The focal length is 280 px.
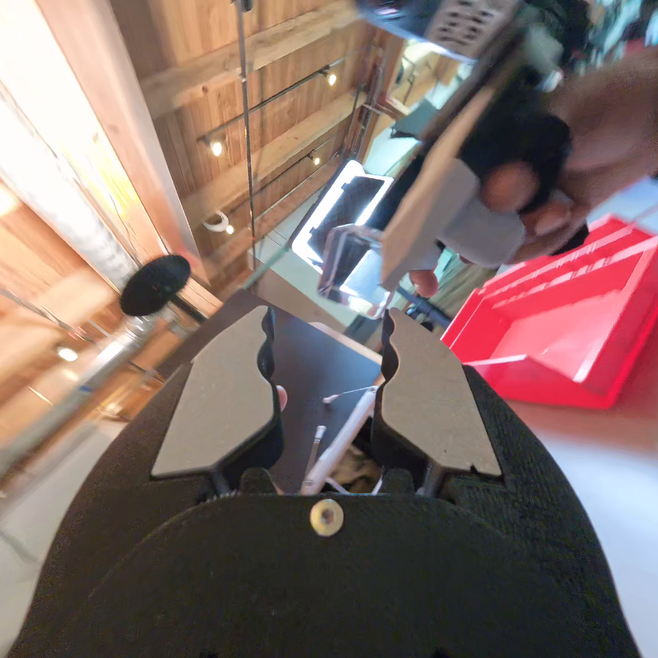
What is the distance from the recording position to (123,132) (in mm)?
1721

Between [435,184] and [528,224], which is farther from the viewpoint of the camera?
[528,224]

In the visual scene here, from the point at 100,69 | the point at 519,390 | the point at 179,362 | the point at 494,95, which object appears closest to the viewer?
the point at 494,95

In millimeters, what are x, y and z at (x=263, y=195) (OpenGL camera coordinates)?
(-1099, 2229, -4599)

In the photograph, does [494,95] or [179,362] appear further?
[179,362]

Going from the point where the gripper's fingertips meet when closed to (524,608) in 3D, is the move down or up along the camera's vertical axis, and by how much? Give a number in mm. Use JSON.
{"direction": "down", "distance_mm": 50}

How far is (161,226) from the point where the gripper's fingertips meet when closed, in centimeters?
283.0

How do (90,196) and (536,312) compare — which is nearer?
(536,312)

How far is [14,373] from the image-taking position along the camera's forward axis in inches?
114.89

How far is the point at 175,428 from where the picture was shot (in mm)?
69

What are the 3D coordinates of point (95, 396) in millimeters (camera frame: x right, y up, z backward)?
(-3400, -985, -4019)

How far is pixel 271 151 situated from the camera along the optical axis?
150.68 inches

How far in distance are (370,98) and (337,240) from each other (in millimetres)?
6242

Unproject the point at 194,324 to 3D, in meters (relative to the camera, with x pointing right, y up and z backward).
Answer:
(-2.034, 0.065, -4.184)

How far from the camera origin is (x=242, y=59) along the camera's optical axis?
224.9cm

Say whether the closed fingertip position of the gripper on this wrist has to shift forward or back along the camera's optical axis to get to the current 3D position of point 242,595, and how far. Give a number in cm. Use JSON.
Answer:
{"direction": "back", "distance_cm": 10.3}

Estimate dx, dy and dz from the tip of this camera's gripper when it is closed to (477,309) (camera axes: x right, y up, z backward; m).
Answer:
(0.312, 0.032, -0.437)

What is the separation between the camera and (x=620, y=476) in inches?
9.56

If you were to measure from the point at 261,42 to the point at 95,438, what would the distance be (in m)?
5.144

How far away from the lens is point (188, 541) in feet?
0.153

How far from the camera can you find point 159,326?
393.3 cm

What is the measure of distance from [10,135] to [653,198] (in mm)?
2132

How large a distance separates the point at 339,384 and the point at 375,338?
214.0 cm

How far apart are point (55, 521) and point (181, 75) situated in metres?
5.120

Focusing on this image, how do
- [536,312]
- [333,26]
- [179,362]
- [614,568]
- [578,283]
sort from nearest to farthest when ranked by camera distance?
[614,568]
[578,283]
[536,312]
[179,362]
[333,26]

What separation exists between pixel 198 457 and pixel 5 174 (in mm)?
2081

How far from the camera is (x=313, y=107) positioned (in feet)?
13.904
